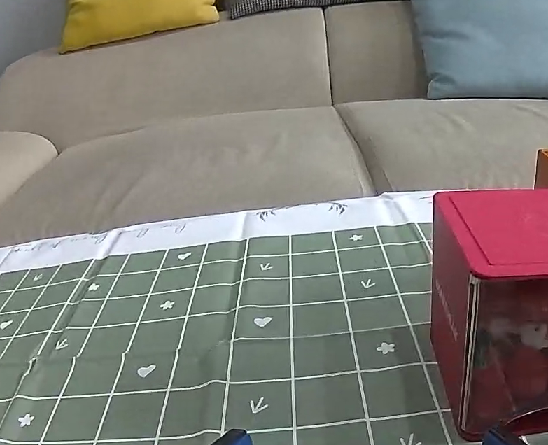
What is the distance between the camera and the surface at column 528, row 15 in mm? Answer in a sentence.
In this image, the depth of the surface at column 528, row 15 is roughly 1117 millimeters.
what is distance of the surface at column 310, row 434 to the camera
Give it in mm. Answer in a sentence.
The z-distance from the camera to the surface at column 310, row 434 is 303 millimeters.
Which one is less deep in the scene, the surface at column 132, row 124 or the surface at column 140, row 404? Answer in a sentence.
Of the surface at column 140, row 404 and the surface at column 132, row 124, the one nearer the lens is the surface at column 140, row 404.
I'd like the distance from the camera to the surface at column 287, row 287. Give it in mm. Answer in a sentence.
The distance between the lens and the surface at column 287, row 287 is 471 millimeters.
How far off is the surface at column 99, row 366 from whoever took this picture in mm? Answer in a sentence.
Relative to the camera, the surface at column 99, row 366 sits at a depth of 398 millimeters.
